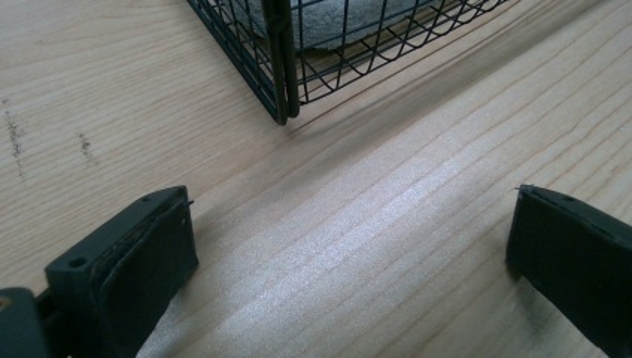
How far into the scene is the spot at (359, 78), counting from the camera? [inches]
Depth: 5.0 in.
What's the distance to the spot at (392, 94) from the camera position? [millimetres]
125 mm.
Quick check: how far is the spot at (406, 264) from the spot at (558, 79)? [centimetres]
They're about 10.0 cm apart.
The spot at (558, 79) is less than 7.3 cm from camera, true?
no
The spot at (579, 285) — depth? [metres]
That's 0.068 m.
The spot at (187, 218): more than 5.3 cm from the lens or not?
yes
